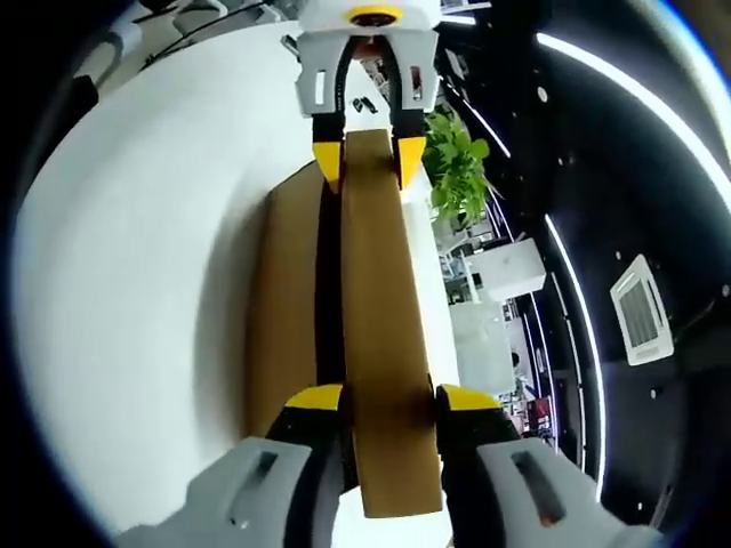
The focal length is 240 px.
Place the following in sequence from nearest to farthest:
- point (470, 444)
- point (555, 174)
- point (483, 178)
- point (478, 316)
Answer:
point (470, 444)
point (483, 178)
point (478, 316)
point (555, 174)

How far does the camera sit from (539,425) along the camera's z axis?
205.8 centimetres

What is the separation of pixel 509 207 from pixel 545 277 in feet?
5.410

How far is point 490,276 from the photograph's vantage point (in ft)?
15.509

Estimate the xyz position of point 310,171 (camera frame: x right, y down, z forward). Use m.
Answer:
(-0.072, -0.105, 0.216)

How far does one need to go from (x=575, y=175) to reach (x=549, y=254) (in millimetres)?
1960

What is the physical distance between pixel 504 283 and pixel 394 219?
5086mm

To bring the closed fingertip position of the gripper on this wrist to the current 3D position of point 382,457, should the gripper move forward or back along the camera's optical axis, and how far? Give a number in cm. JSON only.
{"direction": "back", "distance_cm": 4.2}

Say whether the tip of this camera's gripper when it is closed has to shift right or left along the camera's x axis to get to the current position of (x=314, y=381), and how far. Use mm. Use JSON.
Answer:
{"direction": "left", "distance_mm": 51}

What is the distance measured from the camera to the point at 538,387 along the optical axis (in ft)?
13.057

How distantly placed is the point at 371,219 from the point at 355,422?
0.112 m

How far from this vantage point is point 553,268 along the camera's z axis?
373.9 cm

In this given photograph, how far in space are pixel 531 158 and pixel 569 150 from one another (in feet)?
3.569

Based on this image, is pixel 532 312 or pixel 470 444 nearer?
pixel 470 444

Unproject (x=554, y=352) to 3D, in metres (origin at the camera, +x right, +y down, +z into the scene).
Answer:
(3.676, 1.600, 4.015)

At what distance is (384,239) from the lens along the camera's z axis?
0.136m

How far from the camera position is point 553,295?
3.928 metres

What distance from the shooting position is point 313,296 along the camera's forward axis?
0.150 metres

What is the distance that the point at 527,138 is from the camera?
287.0cm

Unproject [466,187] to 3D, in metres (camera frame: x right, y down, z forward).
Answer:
(0.246, -0.263, 0.643)

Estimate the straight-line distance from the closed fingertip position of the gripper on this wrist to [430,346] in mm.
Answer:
528

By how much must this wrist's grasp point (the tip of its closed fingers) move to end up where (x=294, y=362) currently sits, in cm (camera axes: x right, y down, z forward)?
(-6.8, -0.1, 1.4)

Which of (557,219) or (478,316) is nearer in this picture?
(478,316)

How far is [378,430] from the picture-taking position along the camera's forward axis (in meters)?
0.091

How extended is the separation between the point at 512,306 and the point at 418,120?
5481 millimetres

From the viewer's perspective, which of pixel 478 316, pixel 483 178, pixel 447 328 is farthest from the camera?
pixel 478 316
